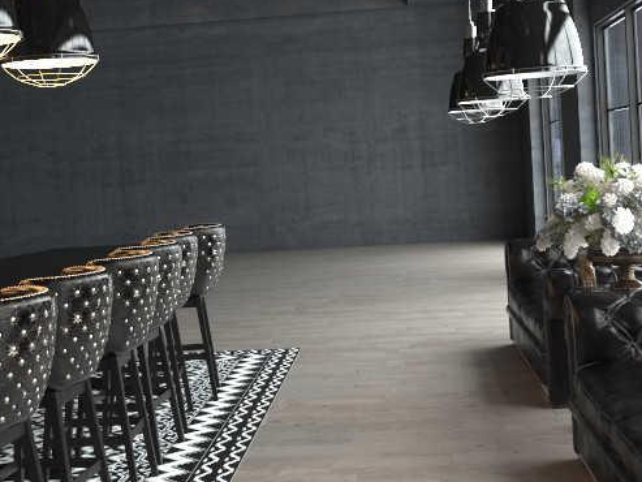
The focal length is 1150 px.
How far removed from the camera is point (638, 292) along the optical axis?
5400mm

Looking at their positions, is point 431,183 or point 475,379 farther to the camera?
point 431,183

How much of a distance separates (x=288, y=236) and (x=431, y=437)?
514 inches

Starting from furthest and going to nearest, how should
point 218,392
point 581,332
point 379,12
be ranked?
point 379,12 → point 218,392 → point 581,332

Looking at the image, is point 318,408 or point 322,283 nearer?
point 318,408

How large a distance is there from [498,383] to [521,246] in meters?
1.56

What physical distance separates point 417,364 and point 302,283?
18.9 feet

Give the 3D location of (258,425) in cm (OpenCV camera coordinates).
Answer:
(-35, 103, 650)

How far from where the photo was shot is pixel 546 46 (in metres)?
4.25

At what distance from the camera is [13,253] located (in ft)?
63.6

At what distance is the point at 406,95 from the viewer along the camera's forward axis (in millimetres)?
18708

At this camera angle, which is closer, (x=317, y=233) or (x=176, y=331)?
(x=176, y=331)

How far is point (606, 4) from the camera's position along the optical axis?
1126 cm

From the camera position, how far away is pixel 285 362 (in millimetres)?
8450

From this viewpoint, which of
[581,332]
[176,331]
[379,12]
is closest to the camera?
[581,332]

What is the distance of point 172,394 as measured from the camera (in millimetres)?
6154

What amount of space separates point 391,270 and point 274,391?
7462 mm

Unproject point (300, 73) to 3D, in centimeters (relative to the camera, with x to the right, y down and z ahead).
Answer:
(-34, -274, 1881)

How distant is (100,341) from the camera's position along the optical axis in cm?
446

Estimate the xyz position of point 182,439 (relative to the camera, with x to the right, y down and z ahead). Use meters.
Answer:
(-0.74, 1.06, 6.20)

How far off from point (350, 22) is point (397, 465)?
1393cm

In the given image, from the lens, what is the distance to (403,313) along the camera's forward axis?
10.8 meters

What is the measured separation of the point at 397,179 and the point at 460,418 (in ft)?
41.2
